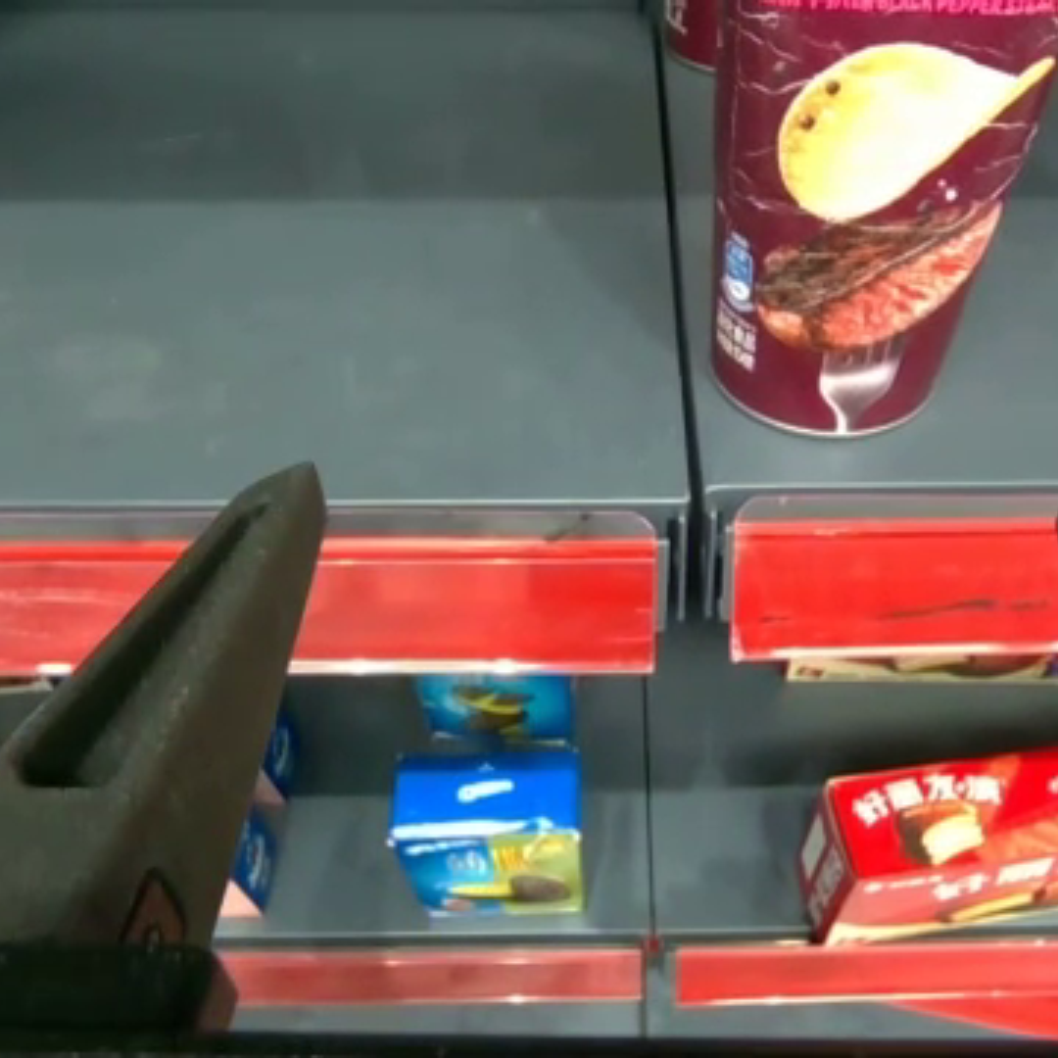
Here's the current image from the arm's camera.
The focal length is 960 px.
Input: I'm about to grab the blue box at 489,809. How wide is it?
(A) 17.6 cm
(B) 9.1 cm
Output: B
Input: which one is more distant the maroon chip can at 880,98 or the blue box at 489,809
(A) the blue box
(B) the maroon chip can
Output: A
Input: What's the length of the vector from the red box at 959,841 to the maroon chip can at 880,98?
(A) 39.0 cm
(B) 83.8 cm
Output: A
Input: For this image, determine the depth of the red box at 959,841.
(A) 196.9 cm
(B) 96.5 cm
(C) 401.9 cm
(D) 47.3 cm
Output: D
